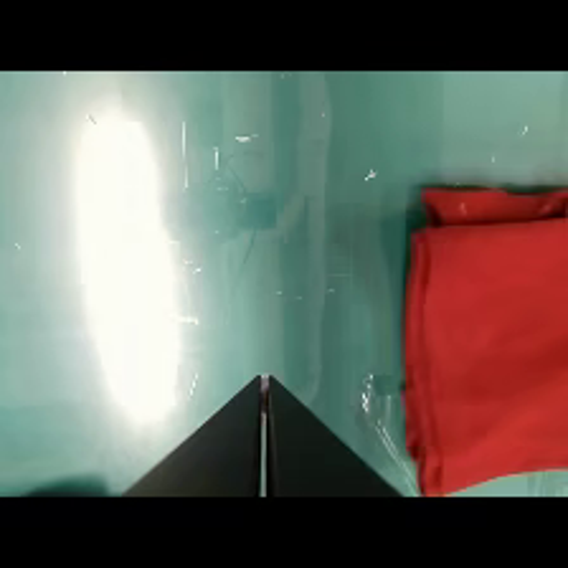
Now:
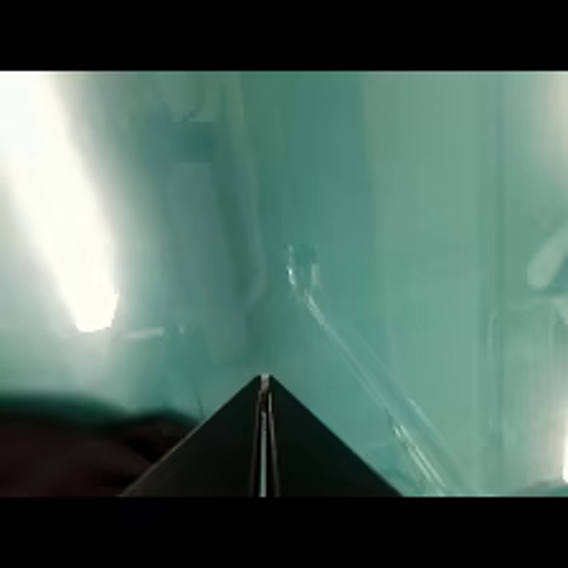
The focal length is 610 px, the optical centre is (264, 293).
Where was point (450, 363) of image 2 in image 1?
out of view
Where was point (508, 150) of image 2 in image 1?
out of view
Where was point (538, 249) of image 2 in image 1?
out of view
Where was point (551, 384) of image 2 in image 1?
out of view
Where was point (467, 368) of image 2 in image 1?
out of view
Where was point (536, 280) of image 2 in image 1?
out of view
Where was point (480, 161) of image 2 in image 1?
out of view
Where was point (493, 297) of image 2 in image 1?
out of view
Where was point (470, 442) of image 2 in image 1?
out of view
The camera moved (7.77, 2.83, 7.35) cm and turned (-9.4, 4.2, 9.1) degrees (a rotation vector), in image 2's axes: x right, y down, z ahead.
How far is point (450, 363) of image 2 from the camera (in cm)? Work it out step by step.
Match in image 1: out of view, so can't triangulate
Estimated depth ≈ 41.0 cm
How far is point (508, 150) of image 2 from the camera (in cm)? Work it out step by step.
Match in image 1: out of view, so can't triangulate
Estimated depth ≈ 35.0 cm
